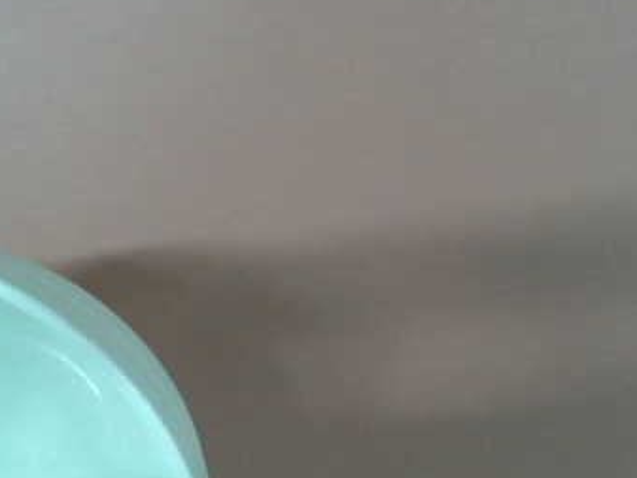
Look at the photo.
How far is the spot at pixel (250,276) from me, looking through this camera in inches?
About 9.8 in

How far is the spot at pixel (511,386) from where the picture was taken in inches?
About 10.3 in

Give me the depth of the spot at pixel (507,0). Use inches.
About 9.6 in

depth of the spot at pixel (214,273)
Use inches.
About 9.7 in

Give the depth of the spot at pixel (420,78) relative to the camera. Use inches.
About 9.6 in

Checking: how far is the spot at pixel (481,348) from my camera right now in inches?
About 10.2 in

